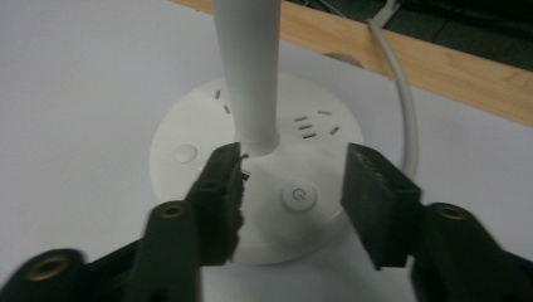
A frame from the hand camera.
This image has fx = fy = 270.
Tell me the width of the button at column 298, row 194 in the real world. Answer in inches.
0.6 in.
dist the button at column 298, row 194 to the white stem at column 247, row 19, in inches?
3.1 in.
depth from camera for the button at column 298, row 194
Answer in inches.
5.0 in.
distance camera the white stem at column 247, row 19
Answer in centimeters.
8.5 cm.
